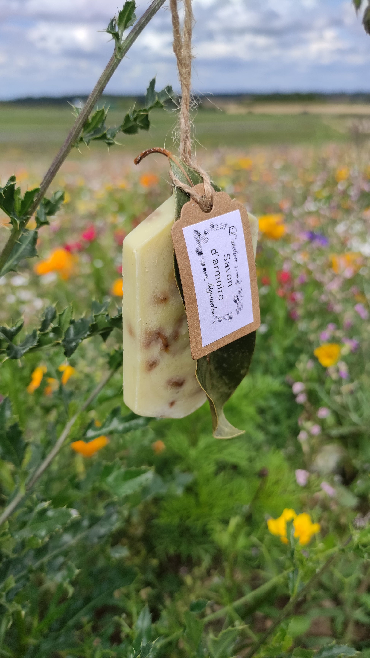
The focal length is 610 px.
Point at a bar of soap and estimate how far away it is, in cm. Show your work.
Location: (158, 322)
Endpoints: (156, 210), (159, 415)
Size in pixels = √((159 - 156)² + (415 - 210)²) = 205 px
Real size ≈ 6.7 cm
Distance = focal length × real size / size in pixels = 610 × 6.7 / 205 = 19.9 cm
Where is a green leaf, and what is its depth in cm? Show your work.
Location: (227, 357)
Endpoints: (179, 160), (233, 436)
Size in pixels = √((233 - 179)² + (436 - 160)²) = 281 px
Real size ≈ 9.7 cm
Distance = focal length × real size / size in pixels = 610 × 9.7 / 281 = 21.1 cm
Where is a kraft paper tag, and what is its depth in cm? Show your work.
Location: (216, 273)
Endpoints: (202, 185), (220, 347)
Size in pixels = √((220 - 202)² + (347 - 185)²) = 163 px
Real size ≈ 5.3 cm
Distance = focal length × real size / size in pixels = 610 × 5.3 / 163 = 19.8 cm
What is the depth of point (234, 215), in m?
0.201
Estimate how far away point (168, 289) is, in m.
0.196
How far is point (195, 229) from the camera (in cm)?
18.8
